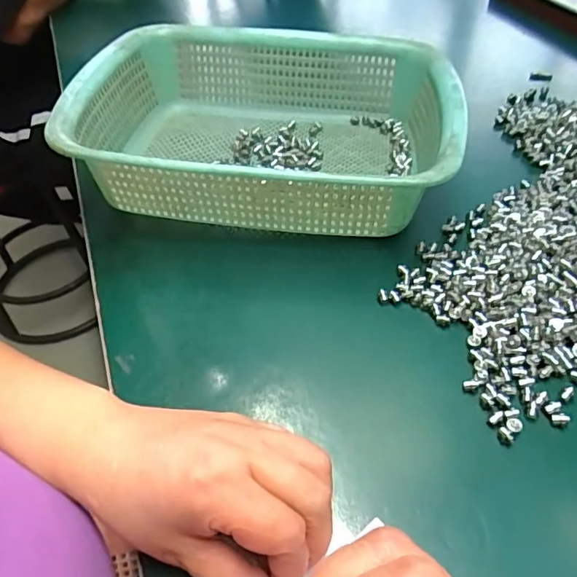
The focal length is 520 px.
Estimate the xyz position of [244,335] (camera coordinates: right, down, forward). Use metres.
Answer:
(-0.029, 0.031, 0.346)

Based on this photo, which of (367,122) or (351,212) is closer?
(351,212)

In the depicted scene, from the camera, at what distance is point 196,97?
525mm

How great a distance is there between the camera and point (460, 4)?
1023 millimetres

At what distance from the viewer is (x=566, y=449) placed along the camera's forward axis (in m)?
0.286

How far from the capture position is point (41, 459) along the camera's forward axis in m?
0.246

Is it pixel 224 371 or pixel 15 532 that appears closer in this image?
pixel 15 532

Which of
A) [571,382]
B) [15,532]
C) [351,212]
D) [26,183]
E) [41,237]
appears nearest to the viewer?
[15,532]

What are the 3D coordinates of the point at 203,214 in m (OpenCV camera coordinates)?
(-0.065, -0.056, 0.399)

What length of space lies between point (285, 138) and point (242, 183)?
0.154 meters

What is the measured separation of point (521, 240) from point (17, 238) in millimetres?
1447

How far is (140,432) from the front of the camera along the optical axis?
0.800 ft

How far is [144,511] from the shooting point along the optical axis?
0.220 m

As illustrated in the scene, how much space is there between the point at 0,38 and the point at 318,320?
699mm

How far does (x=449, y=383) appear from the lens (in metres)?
0.317

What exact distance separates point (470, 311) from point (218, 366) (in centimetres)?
16.9

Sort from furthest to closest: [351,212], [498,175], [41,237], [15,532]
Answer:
[41,237]
[498,175]
[351,212]
[15,532]

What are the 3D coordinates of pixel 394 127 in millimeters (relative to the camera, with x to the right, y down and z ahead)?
(101, -153, 497)

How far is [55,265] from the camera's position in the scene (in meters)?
1.531

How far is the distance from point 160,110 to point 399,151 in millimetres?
238

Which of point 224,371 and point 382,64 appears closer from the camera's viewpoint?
point 224,371

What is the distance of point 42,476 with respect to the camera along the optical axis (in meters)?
0.244

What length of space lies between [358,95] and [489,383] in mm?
312
